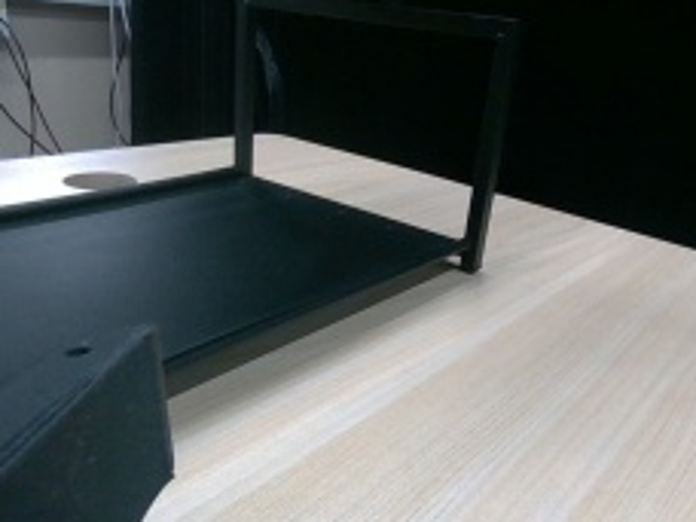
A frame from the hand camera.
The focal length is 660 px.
Q1. Could you estimate how far the spot at pixel (87, 141) is from the camera in millimetres? No need to be exact. Leave out the unit.
A1. 1743

Q2. The spot at pixel (1, 340) — depth in millimetres? No need to be exact. Leave out the unit.
A2. 265

Q3. Which one's nearer, the spot at pixel (151, 4) or the spot at pixel (584, 431)?
A3. spot at pixel (584, 431)

Q4. Is the spot at pixel (483, 132) out past 180 millimetres from the camera? Return a boolean.
A4. true

Q5. how far away is the spot at pixel (523, 184) from the camera in this shot
Measure in millimetres. No need to be exact. Leave out the unit.
A5. 1149

Q6. Find the distance between the spot at pixel (389, 435) and the camera. Measure in millimetres. No need to be exact. Leave out the unit.
A6. 230

